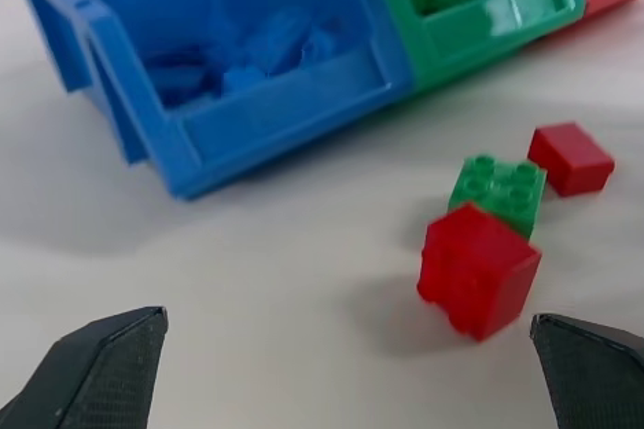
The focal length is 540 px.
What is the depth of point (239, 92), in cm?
22.5
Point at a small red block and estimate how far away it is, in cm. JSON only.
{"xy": [478, 264], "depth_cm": 17.2}
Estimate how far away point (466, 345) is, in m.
0.186
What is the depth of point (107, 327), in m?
0.083
